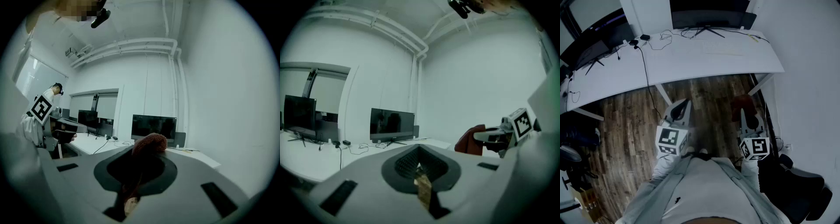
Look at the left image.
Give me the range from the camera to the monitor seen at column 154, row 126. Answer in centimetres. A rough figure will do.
roughly 88 cm

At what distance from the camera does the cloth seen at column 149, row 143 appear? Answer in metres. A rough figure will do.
roughly 0.09 m

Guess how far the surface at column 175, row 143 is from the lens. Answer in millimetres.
roughly 893 mm

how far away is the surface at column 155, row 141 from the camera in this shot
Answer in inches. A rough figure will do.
roughly 3 in

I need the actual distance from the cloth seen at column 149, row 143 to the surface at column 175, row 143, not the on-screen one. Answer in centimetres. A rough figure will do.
roughly 106 cm

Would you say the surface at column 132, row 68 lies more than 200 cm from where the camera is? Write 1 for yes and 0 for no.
0

